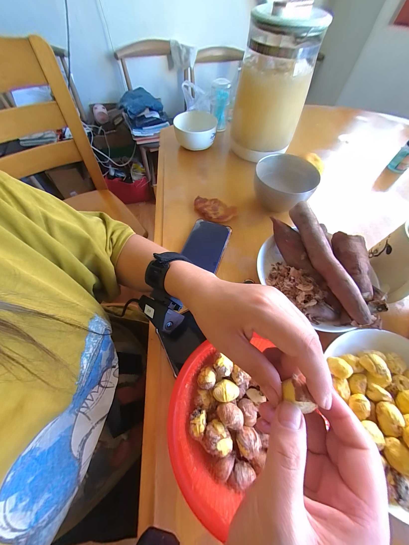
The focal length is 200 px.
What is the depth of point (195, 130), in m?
0.47
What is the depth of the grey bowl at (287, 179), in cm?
38.7
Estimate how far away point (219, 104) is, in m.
0.50
